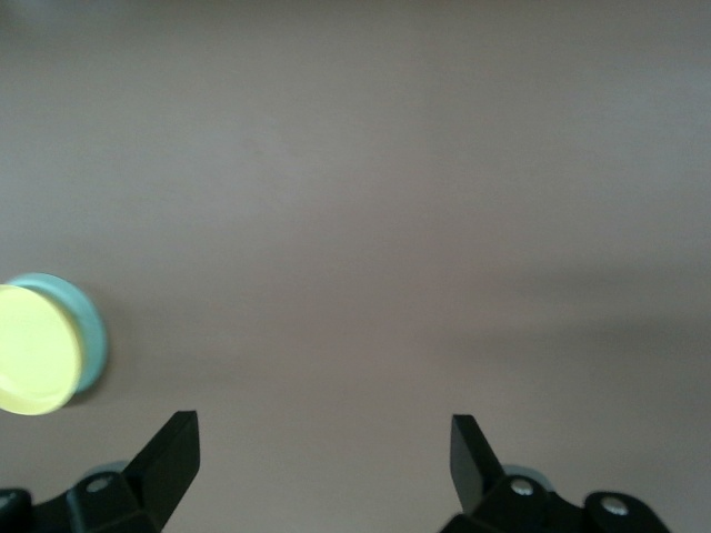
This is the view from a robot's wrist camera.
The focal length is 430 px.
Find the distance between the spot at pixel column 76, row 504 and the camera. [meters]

0.10m

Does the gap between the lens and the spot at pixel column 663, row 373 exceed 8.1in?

yes

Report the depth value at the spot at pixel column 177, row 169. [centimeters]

55cm

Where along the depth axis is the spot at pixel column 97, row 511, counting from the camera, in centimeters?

10cm

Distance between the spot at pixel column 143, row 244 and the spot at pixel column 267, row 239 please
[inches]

7in

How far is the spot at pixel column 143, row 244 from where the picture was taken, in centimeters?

57cm

